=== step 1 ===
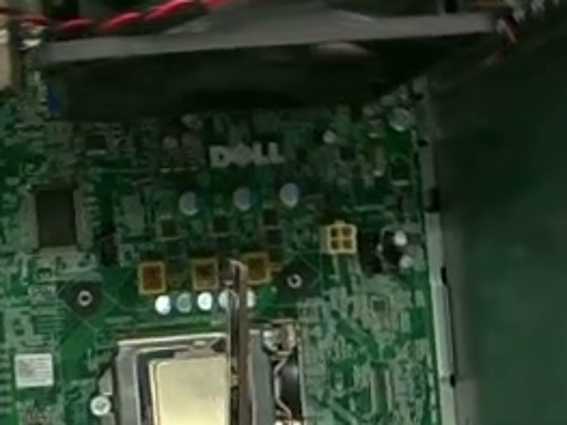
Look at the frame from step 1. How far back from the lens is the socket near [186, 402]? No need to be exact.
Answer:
Roughly 0.30 metres.
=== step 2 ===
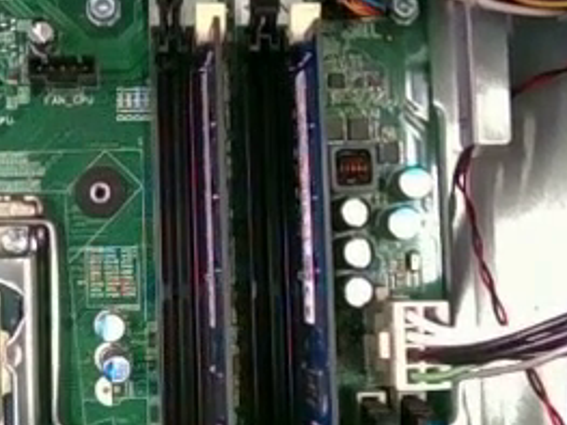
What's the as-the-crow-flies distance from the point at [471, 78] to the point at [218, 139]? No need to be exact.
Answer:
About 0.07 metres.
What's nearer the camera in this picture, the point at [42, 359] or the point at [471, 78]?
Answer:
The point at [42, 359] is closest.
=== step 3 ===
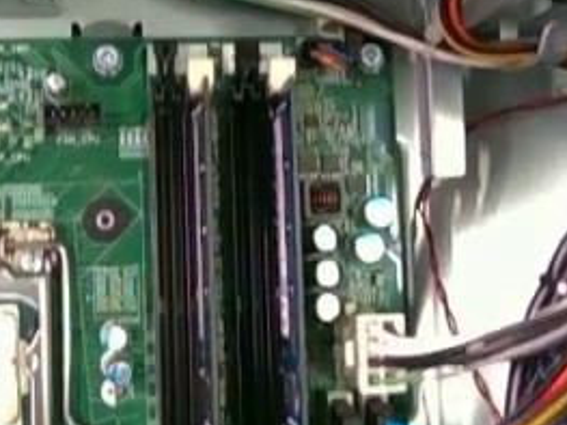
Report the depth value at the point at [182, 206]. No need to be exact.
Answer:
About 0.23 metres.
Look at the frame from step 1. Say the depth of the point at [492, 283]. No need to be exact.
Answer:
It's roughly 0.29 metres from the lens.
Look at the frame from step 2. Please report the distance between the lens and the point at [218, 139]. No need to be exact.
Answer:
Approximately 0.19 metres.
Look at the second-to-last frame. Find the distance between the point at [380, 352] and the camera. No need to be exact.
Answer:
0.19 metres.
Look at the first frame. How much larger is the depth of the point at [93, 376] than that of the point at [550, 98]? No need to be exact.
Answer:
It's 0.06 metres farther away.
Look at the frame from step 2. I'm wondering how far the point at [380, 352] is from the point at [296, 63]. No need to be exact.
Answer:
About 0.06 metres apart.
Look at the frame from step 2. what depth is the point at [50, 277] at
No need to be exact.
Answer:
I'd say 0.19 metres.
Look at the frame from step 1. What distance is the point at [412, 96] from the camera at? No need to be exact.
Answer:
Depth: 0.32 metres.
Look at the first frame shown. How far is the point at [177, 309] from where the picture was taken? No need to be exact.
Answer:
0.30 metres or so.
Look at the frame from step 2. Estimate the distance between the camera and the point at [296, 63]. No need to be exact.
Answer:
It's 0.19 metres away.
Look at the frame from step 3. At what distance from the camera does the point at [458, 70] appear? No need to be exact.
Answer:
Depth: 0.25 metres.
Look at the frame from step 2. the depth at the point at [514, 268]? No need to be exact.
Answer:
Somewhere near 0.23 metres.
